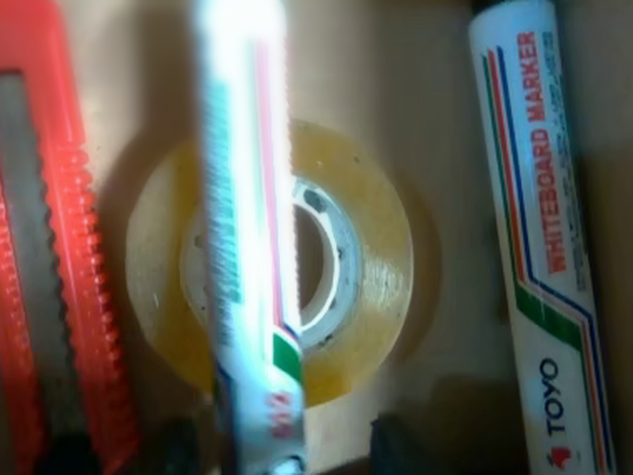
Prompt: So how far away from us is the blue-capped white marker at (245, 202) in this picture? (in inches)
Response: 3.1 inches

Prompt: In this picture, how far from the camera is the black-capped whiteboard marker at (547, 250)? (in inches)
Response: 4.2 inches

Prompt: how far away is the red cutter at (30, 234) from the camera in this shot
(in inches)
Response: 4.1 inches

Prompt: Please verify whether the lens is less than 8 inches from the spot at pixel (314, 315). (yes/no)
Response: Yes

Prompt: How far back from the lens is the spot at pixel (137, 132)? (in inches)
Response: 4.3 inches

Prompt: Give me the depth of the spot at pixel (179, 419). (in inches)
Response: 3.5 inches

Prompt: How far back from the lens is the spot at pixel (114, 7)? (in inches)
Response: 4.2 inches

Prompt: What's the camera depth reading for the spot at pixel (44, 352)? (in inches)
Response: 4.2 inches

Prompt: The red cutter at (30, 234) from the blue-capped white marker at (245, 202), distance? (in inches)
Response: 2.1 inches

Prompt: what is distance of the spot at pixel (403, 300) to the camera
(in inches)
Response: 4.3 inches

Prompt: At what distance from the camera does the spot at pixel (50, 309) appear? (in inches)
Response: 4.2 inches

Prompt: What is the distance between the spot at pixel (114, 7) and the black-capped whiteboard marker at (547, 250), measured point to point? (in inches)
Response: 3.8 inches

